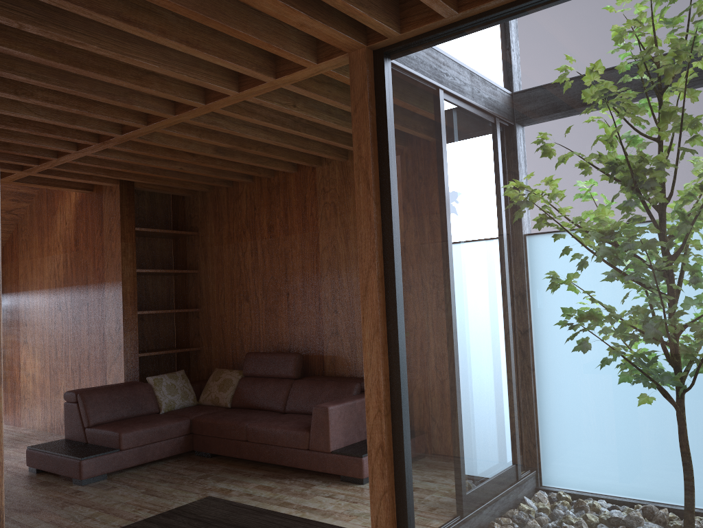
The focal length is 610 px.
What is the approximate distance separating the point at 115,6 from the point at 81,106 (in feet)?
3.98

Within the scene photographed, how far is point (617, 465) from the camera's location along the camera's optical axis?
7.08ft

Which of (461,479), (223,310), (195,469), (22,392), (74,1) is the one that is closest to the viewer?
(74,1)

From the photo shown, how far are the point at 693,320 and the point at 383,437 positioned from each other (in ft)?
4.34

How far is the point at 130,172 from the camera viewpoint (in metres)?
4.97

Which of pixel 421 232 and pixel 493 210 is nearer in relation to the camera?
pixel 493 210

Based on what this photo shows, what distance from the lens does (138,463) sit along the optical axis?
443 centimetres

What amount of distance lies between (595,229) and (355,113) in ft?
3.92

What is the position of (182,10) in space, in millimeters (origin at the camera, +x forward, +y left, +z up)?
(2346, 688, 988)

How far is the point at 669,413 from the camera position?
206cm

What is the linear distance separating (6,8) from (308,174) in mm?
2995

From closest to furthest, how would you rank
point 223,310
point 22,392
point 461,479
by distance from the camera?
point 461,479, point 223,310, point 22,392

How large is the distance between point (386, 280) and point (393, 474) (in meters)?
0.86

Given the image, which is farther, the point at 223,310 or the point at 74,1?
the point at 223,310

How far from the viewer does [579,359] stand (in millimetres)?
2245

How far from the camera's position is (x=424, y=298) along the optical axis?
265 cm

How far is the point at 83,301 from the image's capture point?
5741mm

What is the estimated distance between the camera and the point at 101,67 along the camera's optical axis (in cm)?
294

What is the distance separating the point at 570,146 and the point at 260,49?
1615 millimetres

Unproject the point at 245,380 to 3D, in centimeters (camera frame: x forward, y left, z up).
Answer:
(519, 99, -96)

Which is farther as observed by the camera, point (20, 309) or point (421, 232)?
point (20, 309)

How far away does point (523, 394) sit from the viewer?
2372mm

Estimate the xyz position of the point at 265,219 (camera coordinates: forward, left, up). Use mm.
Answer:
(5489, 867, 431)
